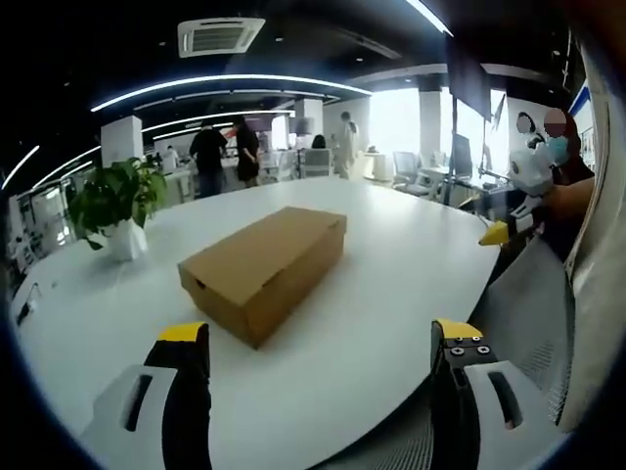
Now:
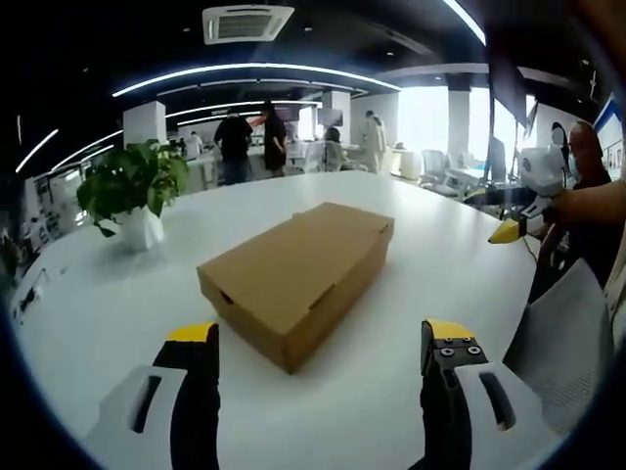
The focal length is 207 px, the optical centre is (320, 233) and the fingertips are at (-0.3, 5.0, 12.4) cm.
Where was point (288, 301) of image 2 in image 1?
[247, 282]
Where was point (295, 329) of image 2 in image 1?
[251, 302]
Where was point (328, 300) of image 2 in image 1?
[279, 280]
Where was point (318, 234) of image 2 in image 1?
[277, 232]
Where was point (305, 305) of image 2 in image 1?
[259, 283]
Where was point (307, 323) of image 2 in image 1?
[262, 298]
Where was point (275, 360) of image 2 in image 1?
[241, 337]
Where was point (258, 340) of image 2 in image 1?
[227, 318]
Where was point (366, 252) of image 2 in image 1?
[313, 242]
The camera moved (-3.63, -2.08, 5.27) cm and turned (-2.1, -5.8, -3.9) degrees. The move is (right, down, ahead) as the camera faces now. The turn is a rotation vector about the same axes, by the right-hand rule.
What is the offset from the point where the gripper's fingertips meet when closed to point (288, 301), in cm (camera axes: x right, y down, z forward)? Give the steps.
Same point in image 1: (247, 282)
Lens distortion: small
Corrected for the turn = (247, 282) rotated by (2.1, 5.8, 3.9) degrees = (268, 269)
Shift in y = 269 - 301 = -32 px
Pixels from centre = 269 - 233 = 36 px
Depth = (focal length × move down - pixels from centre × move ahead) / shift = (207 × (-2.08) - 36 × 5.27) / (-32) = (-430.56 - 189.72) / (-32) = -620.28 / (-32) = 19.4 cm
Right of the camera ≈ -3.1 cm
Down from the camera ≈ 6.7 cm
Offset = (right, down, depth) - fingertips = (-3.1, 6.7, 19.4) - (-0.3, 5.0, 12.4) = (-2.8, 1.7, 7.0) cm
Would closing now pinch that exact spot? no
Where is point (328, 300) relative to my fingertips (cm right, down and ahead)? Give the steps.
Same point in image 1: (279, 280)
Lens distortion: small
Corrected for the turn = (279, 280) rotated by (2.1, 5.8, 3.9) degrees = (298, 269)
Shift in y = 269 - 300 = -31 px
Pixels from centre = 269 - 233 = 36 px
Depth = (focal length × move down - pixels from centre × move ahead) / shift = (207 × (-2.08) - 36 × 5.27) / (-31) = (-430.56 - 189.72) / (-31) = -620.28 / (-31) = 20.0 cm
Right of the camera ≈ 0.8 cm
Down from the camera ≈ 6.7 cm
Offset = (right, down, depth) - fingertips = (0.8, 6.7, 20.0) - (-0.3, 5.0, 12.4) = (1.1, 1.7, 7.6) cm
Would closing now pinch that exact spot? no
